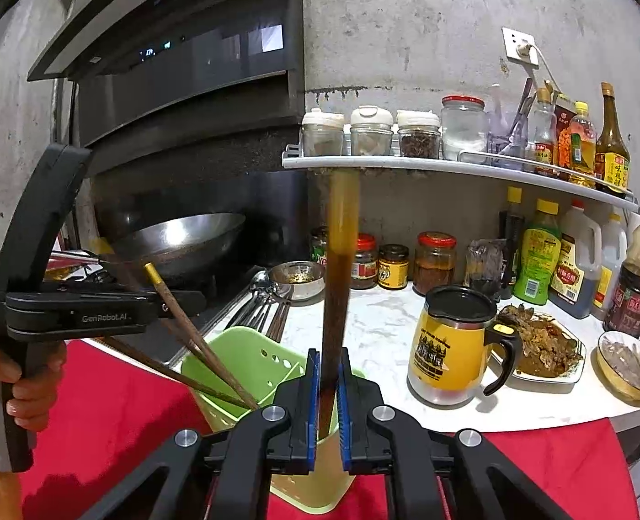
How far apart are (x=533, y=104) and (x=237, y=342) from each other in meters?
0.649

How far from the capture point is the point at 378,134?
488 millimetres

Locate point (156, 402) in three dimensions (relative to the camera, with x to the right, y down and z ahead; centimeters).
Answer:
(-23.1, 19.1, 30.7)

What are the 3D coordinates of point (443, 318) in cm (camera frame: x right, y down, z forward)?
(12.9, 5.9, 27.0)

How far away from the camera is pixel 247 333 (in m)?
0.251

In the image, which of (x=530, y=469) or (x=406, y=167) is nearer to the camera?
(x=530, y=469)

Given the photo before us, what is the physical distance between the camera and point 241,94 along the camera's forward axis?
57.7 centimetres

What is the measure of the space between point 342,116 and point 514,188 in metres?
0.390

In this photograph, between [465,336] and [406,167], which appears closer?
[465,336]

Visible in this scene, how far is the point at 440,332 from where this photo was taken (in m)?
0.272

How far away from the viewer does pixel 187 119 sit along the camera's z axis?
628mm

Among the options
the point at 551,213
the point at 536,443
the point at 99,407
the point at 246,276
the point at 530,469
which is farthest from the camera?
the point at 246,276

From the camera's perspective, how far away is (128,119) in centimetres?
64.4

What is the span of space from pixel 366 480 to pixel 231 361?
18.3cm

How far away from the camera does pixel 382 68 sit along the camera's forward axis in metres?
0.510

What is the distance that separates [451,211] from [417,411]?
0.446 meters

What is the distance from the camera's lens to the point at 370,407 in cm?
7.6

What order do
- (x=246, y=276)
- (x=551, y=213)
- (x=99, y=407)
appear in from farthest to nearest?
1. (x=246, y=276)
2. (x=551, y=213)
3. (x=99, y=407)

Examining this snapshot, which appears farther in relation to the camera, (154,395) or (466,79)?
(466,79)

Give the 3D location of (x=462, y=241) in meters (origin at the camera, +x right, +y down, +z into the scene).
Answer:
(0.329, -0.050, 0.593)

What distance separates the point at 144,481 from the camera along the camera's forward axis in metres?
0.040

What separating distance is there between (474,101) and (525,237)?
1.038 feet

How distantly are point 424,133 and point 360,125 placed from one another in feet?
0.396
